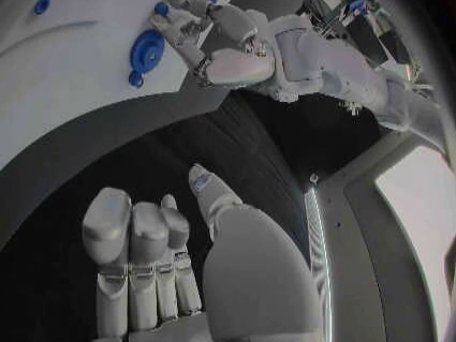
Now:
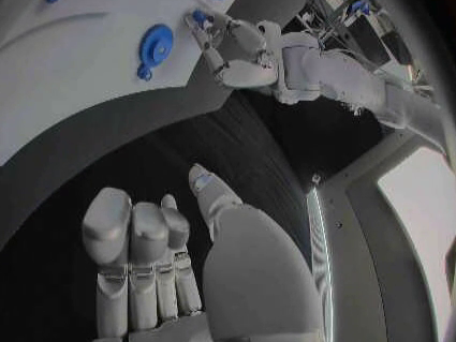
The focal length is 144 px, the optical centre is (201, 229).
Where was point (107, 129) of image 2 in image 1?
[102, 135]
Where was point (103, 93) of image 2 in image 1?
[96, 101]
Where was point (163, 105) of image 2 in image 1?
[158, 109]
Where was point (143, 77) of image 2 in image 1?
[134, 84]
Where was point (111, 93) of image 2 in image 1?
[103, 100]
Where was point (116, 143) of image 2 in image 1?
[111, 148]
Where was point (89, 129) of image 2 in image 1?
[83, 136]
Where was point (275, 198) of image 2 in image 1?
[273, 199]
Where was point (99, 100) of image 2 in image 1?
[92, 107]
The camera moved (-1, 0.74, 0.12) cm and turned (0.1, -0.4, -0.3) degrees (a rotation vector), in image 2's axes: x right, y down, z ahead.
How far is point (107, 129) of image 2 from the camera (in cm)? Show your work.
In image 1: (102, 135)
Lens distortion: too large to triangulate
Depth by eye ≈ 21.3 cm
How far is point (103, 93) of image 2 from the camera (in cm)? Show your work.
In image 1: (96, 101)
Lens distortion: too large to triangulate
Depth by eye ≈ 14.7 cm
